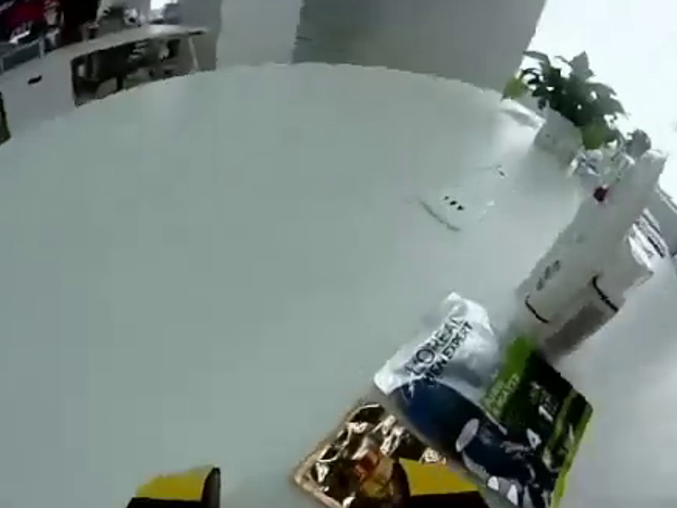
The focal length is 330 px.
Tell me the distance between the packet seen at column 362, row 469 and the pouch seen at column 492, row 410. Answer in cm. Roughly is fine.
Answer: 9 cm
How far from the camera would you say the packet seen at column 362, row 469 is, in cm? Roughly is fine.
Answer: 14 cm
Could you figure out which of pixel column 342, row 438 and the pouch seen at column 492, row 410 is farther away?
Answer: the pouch seen at column 492, row 410
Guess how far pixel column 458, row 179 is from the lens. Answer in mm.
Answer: 410 mm
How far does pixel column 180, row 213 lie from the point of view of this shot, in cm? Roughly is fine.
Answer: 25 cm
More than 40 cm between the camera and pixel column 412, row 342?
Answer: no
